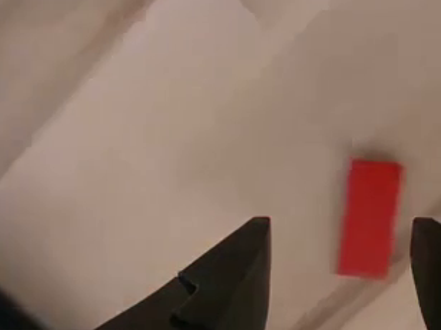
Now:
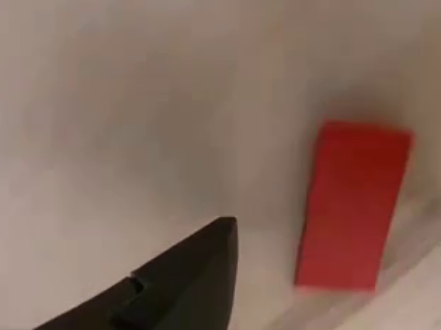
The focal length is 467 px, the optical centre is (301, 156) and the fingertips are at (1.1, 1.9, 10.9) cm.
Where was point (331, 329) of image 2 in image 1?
[362, 309]
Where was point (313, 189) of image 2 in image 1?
[345, 204]
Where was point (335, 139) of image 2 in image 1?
[357, 171]
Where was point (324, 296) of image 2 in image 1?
[357, 282]
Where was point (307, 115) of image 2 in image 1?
[340, 155]
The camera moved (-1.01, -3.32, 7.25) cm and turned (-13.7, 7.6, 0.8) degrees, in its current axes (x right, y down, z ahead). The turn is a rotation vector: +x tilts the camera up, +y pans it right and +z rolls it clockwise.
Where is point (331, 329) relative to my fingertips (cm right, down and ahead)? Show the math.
Match in image 1: (362, 309)
Lens distortion: small
With the camera's turn undone = (362, 309) rotated by (13.7, -7.6, -0.8) degrees = (299, 191)
Shift in y = 191 - 329 = -138 px
Pixels from centre = 191 - 156 = 35 px
Depth = (focal length · move down - pixels from centre · move ahead) / shift = (467 · (-3.32) - 35 · 7.25) / (-138) = (-1550.44 - 253.75) / (-138) = -1804.19 / (-138) = 13.1 cm
Right of the camera = (x - centre x) · depth / focal length = (331 - 301) · 13.1 / 467 = 0.8 cm
Down from the camera = (y - centre y) · depth / focal length = (329 - 156) · 13.1 / 467 = 4.9 cm
From the fingertips = (right, down, depth) - fingertips = (0.8, 4.9, 13.1) - (1.1, 1.9, 10.9) = (-0.3, 3.0, 2.2) cm
Between the fingers? no
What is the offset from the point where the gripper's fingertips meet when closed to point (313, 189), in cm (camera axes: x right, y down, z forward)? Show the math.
Match in image 1: (345, 204)
Lens distortion: small
With the camera's turn undone = (345, 204) rotated by (13.7, -7.6, -0.8) degrees = (283, 91)
Shift in y = 91 - 189 = -98 px
Pixels from centre = 91 - 156 = -65 px
Depth = (focal length · move down - pixels from centre · move ahead) / shift = (467 · (-3.32) - (-65) · 7.25) / (-98) = (-1550.44 - (-471.25)) / (-98) = -1079.19 / (-98) = 11.0 cm
Right of the camera = (x - centre x) · depth / focal length = (313 - 301) · 11.0 / 467 = 0.3 cm
Down from the camera = (y - centre y) · depth / focal length = (189 - 156) · 11.0 / 467 = 0.8 cm
From the fingertips = (right, down, depth) - fingertips = (0.3, 0.8, 11.0) - (1.1, 1.9, 10.9) = (-0.8, -1.1, 0.1) cm
Between the fingers? yes
